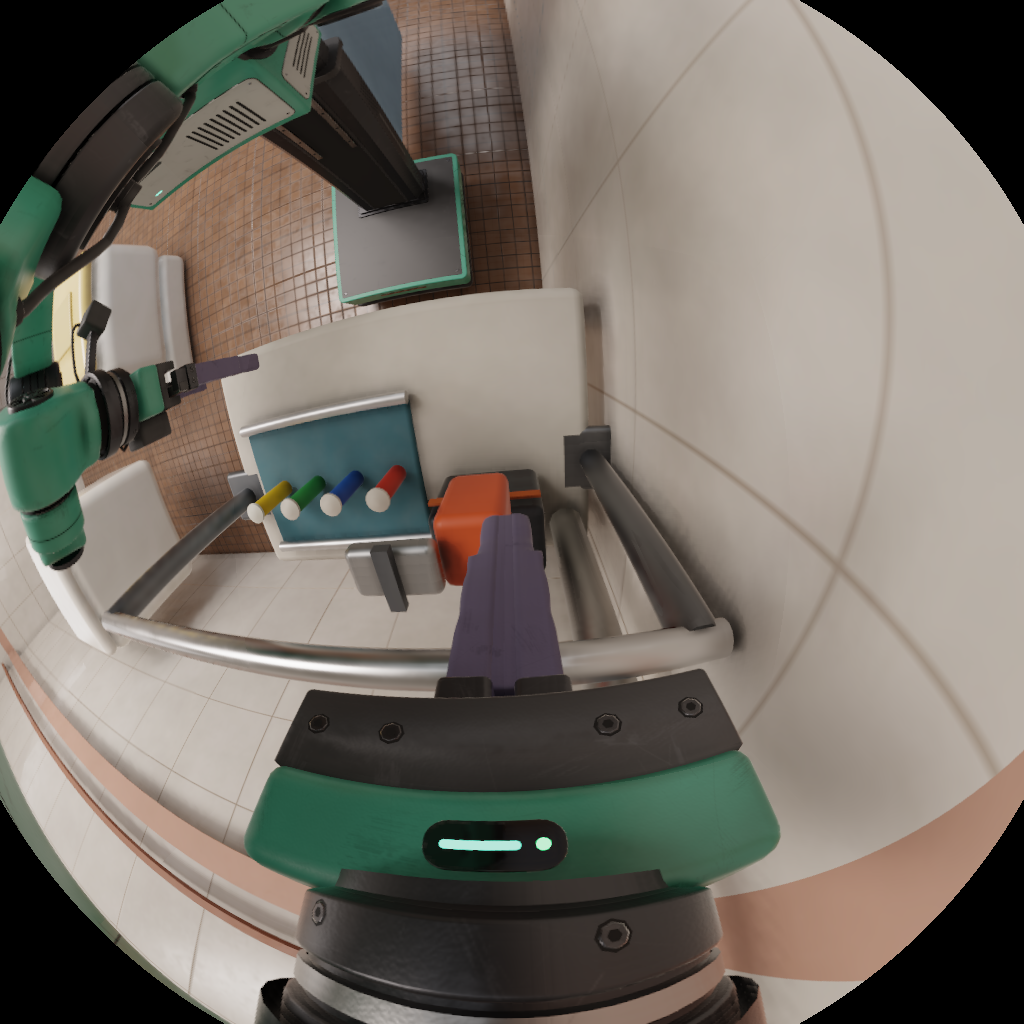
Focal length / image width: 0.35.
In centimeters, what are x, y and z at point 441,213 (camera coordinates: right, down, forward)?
(-19.9, -84.2, 73.5)

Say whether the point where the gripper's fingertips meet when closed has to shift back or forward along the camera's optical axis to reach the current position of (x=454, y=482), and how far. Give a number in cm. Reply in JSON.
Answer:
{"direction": "forward", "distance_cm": 17.2}

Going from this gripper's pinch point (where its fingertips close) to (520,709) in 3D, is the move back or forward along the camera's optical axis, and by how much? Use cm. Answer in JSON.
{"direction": "back", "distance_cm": 11.3}

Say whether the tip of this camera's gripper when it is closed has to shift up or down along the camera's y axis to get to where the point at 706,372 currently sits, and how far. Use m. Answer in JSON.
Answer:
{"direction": "up", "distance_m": 0.107}

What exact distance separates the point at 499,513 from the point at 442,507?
51 millimetres

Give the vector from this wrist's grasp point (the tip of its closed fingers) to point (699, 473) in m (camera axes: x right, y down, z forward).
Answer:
(0.145, -0.038, 0.075)

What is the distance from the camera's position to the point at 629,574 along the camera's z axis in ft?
1.484

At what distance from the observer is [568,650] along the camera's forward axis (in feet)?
0.631

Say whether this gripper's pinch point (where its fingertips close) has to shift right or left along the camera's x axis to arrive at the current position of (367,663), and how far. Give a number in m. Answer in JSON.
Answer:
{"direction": "left", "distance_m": 0.087}

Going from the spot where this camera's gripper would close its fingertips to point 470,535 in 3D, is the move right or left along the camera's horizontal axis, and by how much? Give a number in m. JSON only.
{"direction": "left", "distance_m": 0.031}

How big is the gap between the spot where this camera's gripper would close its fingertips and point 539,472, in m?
0.357

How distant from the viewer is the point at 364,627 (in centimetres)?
106.2

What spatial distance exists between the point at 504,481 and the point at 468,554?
0.288 ft

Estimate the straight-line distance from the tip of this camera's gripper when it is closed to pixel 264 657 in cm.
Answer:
19.8

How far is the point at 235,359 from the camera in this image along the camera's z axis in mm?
240

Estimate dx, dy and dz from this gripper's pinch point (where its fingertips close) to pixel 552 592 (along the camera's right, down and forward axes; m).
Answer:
(0.139, 0.262, 0.997)

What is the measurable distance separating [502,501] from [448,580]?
3.29 inches

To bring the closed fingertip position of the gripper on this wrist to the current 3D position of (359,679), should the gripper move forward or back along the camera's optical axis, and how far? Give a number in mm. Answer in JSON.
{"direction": "forward", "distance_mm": 21}

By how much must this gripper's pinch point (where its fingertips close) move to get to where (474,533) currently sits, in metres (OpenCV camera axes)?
(-0.027, 0.008, 0.110)

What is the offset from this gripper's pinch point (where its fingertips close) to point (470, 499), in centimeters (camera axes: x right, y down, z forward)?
(-3.3, -2.0, 13.3)
